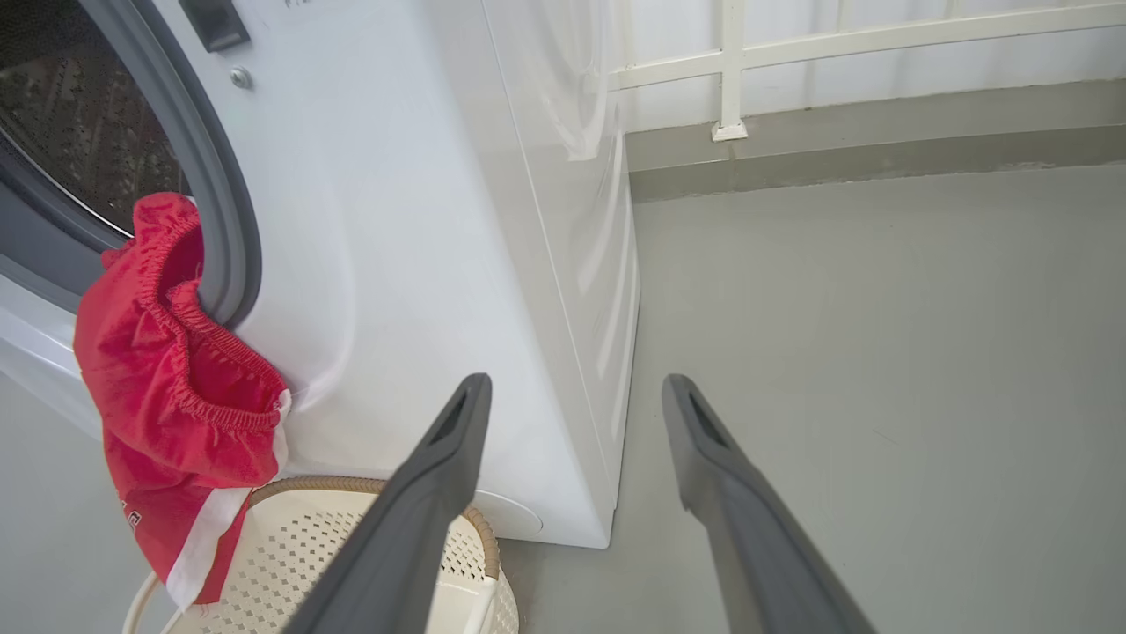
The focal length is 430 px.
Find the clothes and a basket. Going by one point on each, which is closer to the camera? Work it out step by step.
Clothes: pixel (167, 379), depth ≈ 29.2 cm
Basket: pixel (291, 545), depth ≈ 42.3 cm
Comparison: 29.2 < 42.3
Closer: clothes
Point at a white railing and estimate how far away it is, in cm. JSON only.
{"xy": [730, 71], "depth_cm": 88.4}
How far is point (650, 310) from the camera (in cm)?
67.7
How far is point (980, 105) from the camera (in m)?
0.819
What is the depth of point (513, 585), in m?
0.418
